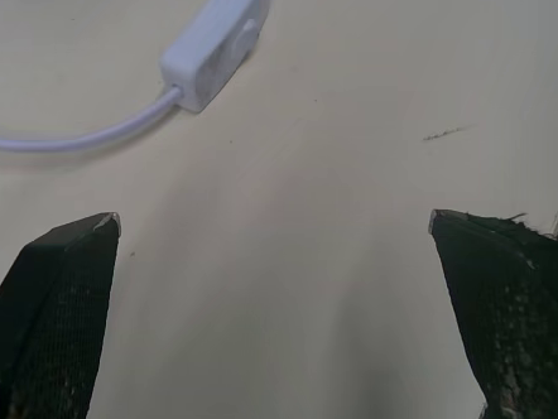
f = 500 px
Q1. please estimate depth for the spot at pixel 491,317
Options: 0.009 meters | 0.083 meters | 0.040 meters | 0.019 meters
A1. 0.083 meters

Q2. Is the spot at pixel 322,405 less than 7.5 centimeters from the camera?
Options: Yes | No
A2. No

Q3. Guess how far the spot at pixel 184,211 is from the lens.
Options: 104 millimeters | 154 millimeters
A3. 154 millimeters

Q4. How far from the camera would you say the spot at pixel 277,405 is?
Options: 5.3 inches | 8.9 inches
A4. 5.3 inches

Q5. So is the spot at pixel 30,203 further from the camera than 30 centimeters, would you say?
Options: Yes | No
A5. No

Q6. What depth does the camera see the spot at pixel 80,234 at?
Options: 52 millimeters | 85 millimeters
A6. 85 millimeters

